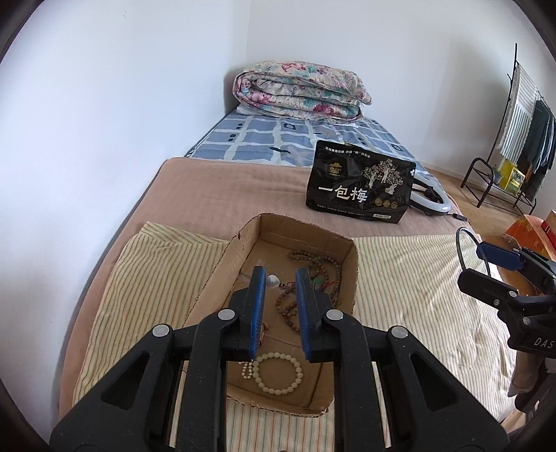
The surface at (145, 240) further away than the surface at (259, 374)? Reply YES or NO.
YES

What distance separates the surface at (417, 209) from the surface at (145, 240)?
67.8 centimeters

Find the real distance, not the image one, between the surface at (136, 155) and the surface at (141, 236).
20.4 centimeters

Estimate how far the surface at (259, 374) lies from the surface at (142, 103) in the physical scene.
56.7 centimeters

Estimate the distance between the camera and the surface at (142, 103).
37.3 centimeters

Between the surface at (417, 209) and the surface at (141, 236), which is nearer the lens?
The surface at (141, 236)

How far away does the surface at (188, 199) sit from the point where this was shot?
45.3 centimeters

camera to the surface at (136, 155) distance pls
40.3 centimeters

